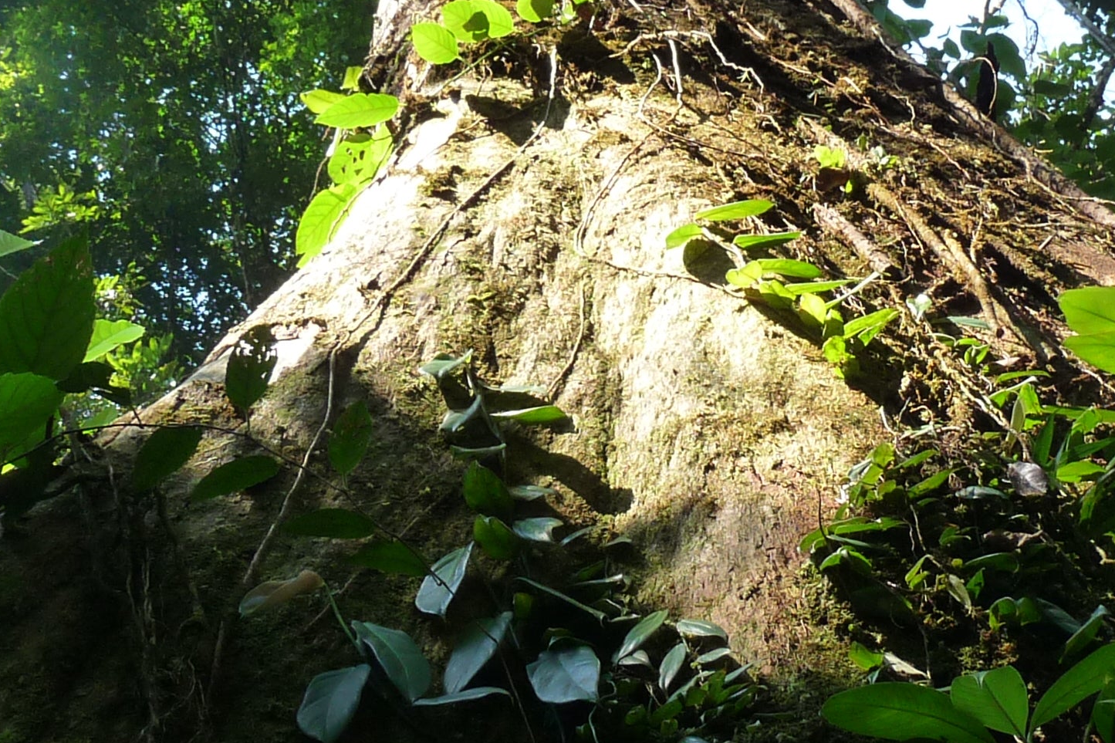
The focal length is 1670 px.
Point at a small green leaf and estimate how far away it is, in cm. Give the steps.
Position in the image: (903, 714)
Edge pixels: (824, 703), (984, 731)
Apparent span = √((984 − 824)² + (731 − 703)²) = 162 px
True span ≈ 12.1 cm
Depth = focal length × true span / apparent span = 1670 × 12.1 / 162 = 124.7 cm
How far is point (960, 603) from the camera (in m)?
1.530
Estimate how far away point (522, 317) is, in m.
2.015
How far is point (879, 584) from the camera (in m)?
1.528
